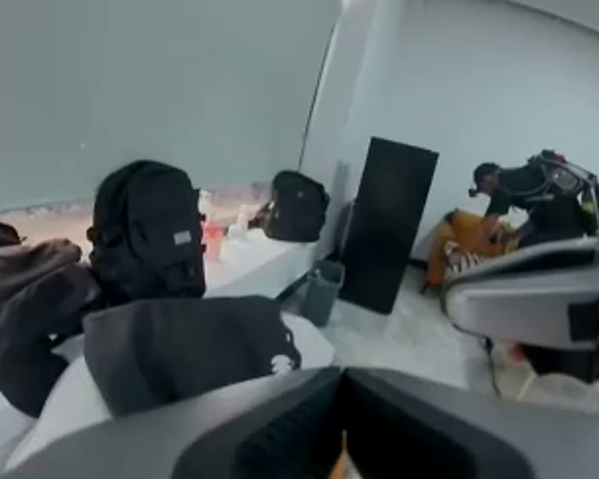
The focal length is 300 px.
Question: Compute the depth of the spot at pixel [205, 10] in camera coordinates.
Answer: The camera is 780 millimeters from the spot at pixel [205, 10].

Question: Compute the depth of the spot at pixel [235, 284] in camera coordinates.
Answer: The camera is 1126 millimeters from the spot at pixel [235, 284].

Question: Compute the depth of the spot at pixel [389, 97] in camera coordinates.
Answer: The camera is 2446 millimeters from the spot at pixel [389, 97].

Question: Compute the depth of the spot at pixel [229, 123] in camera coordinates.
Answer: The camera is 1112 millimeters from the spot at pixel [229, 123].

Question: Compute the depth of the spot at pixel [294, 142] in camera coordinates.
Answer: The camera is 1648 millimeters from the spot at pixel [294, 142].

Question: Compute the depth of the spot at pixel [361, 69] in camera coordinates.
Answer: The camera is 1603 millimeters from the spot at pixel [361, 69].

